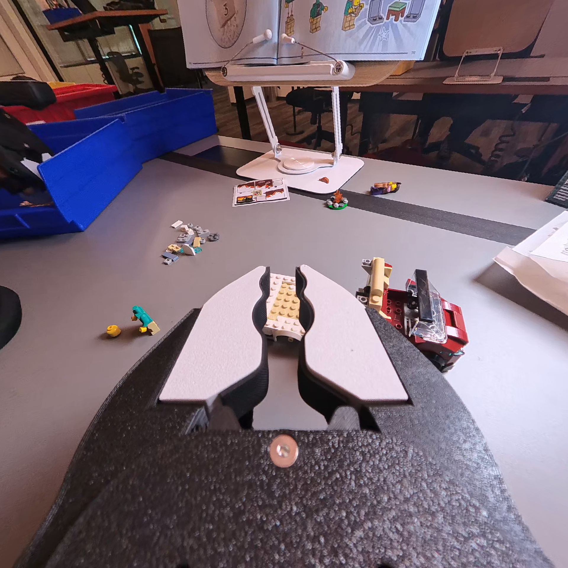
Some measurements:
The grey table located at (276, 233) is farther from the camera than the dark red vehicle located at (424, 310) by 17.9 centimeters.
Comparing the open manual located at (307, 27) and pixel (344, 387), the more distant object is the open manual located at (307, 27).
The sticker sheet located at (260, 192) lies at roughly 42.6 centimeters from the camera.
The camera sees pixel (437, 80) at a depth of 116.8 centimeters.
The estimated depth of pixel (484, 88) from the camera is 104.2 centimeters.
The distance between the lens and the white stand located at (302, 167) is 46.3 centimeters.
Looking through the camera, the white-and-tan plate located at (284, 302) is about 22.5 centimeters away.
